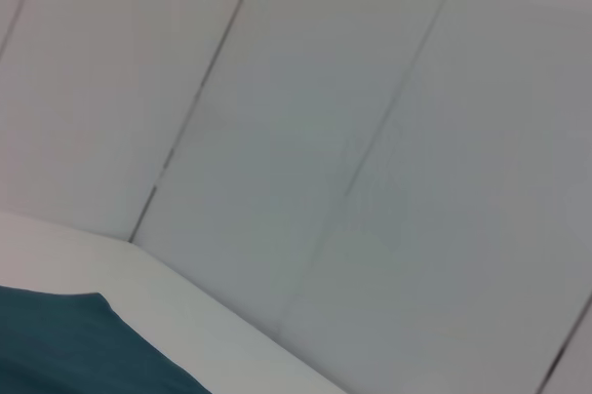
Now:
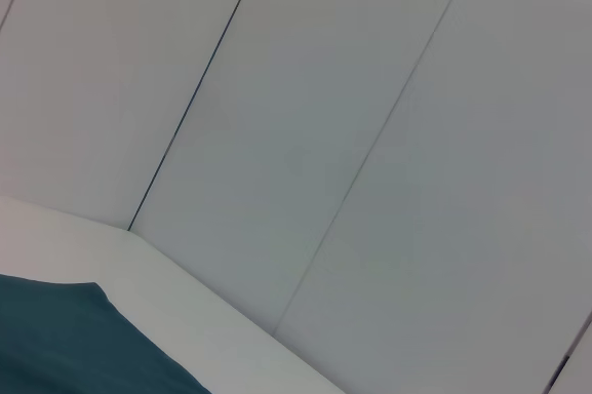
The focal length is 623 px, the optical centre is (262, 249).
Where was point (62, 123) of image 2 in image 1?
[61, 139]
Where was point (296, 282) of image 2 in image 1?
[295, 286]
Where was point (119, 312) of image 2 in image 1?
[122, 320]
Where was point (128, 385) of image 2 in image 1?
[132, 389]
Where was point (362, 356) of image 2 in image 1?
[363, 356]
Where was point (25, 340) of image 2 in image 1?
[31, 348]
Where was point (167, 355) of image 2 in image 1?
[170, 360]
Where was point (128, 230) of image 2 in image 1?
[130, 242]
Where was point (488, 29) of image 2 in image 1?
[474, 32]
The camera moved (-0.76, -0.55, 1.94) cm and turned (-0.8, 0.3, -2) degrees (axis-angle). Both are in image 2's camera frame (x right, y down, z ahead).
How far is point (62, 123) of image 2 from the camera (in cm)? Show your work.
In image 1: (61, 139)
Lens distortion: small
With the camera's turn undone = (61, 139) rotated by (0.8, -0.3, 2) degrees = (61, 123)
Disparity in x = 61 - 62 = -1 px, too small to triangulate
Depth by eye ≈ 102.5 cm
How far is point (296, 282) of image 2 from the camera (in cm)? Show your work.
In image 1: (295, 286)
Lens distortion: small
With the camera's turn undone = (295, 286) rotated by (0.8, -0.3, 2) degrees = (291, 278)
Disparity in x = 291 - 296 = -5 px, too small to triangulate
Depth by eye ≈ 102.5 cm
